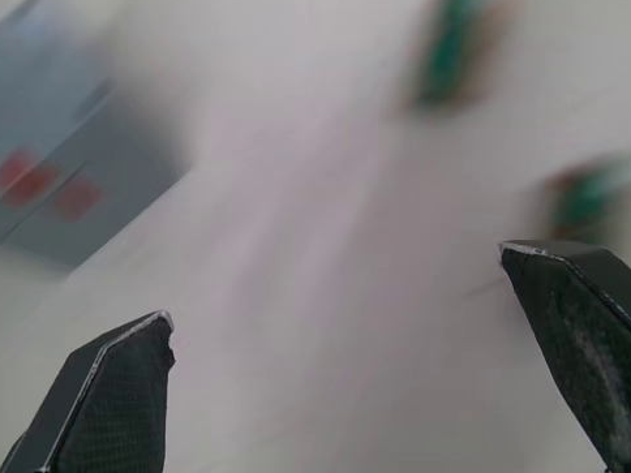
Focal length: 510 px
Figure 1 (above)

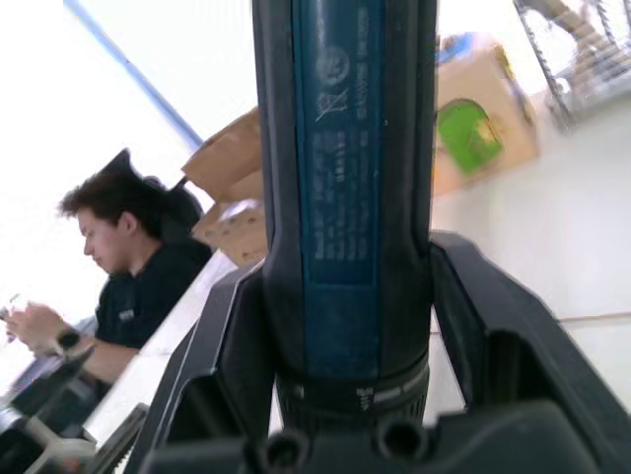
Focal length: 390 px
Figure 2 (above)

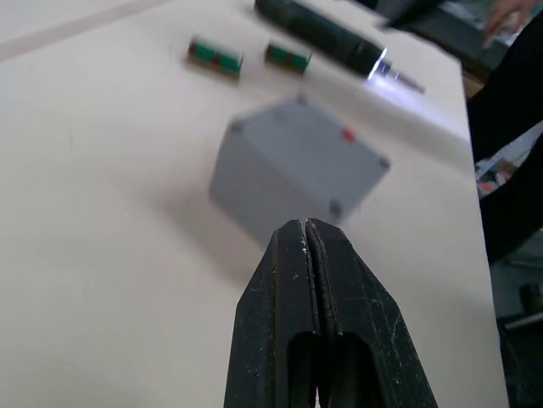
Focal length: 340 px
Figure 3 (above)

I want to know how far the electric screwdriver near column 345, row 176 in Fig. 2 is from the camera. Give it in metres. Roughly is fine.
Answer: about 0.07 m
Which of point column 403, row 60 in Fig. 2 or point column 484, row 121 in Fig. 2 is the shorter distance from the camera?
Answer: point column 403, row 60 in Fig. 2
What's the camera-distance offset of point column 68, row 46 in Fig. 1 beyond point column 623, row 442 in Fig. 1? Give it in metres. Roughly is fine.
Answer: about 0.10 m
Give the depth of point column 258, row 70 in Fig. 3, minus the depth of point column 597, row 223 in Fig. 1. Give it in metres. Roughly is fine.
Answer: 0.17 m
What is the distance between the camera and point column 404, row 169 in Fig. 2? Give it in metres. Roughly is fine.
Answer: about 0.07 m
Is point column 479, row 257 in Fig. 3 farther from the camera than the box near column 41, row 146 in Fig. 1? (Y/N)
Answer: Y
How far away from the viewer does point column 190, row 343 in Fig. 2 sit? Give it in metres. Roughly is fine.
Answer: about 0.07 m
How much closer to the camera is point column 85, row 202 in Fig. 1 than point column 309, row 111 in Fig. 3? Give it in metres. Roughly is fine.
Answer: 0.04 m
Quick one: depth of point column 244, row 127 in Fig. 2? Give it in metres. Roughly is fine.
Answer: about 0.63 m
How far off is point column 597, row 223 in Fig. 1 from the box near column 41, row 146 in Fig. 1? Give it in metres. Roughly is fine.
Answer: about 0.18 m
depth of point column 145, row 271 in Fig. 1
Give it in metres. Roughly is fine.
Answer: about 0.19 m
